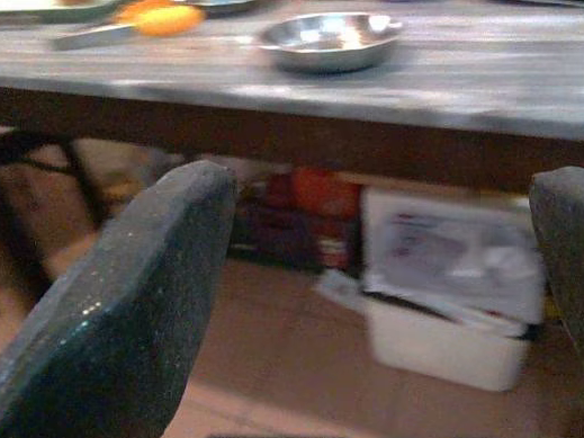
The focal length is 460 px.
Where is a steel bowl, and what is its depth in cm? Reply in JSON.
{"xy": [326, 38], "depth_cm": 51.5}
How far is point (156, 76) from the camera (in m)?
0.470
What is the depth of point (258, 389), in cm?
91.4
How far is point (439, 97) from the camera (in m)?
0.390
